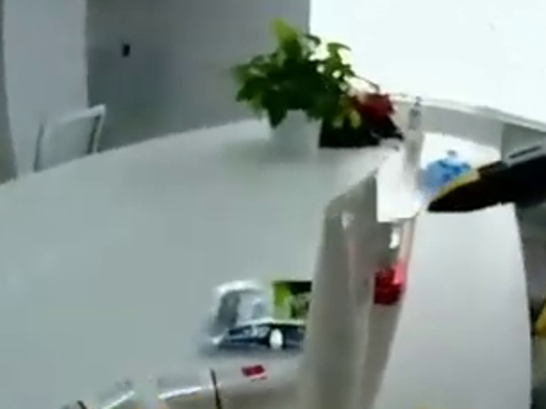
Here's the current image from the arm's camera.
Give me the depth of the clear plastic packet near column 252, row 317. Somewhere near 0.359 m.
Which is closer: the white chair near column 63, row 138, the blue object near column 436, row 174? That would be the blue object.
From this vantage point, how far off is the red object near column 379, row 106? About 1.310 m from the camera.
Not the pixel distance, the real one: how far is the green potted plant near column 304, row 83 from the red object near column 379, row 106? They're about 0.553 m apart.
